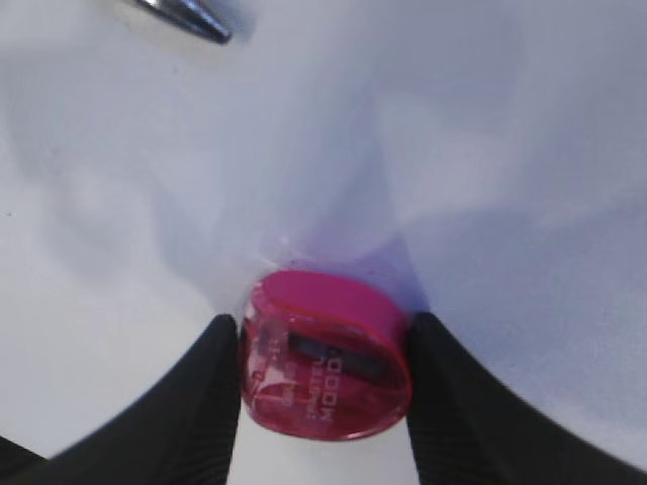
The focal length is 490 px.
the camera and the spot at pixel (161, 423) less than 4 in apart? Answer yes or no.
yes
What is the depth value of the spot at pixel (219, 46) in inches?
3.9 in
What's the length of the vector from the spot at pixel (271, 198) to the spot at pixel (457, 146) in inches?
1.7 in
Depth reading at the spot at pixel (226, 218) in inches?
4.6 in
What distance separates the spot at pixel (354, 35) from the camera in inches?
3.7 in
